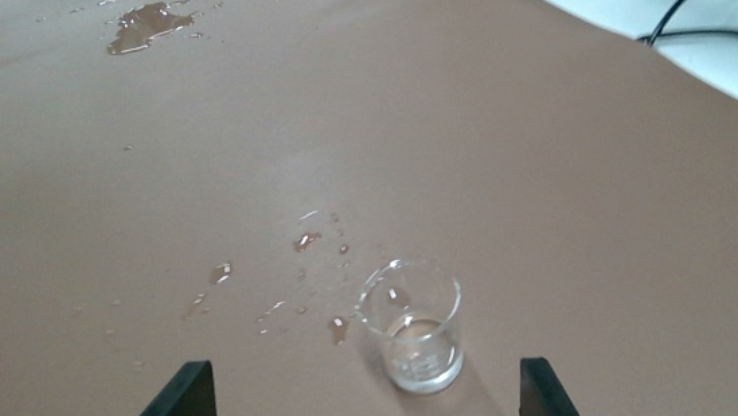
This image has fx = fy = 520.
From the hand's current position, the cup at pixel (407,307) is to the right.
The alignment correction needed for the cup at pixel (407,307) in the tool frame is 1.5 cm right and 4.0 cm down.
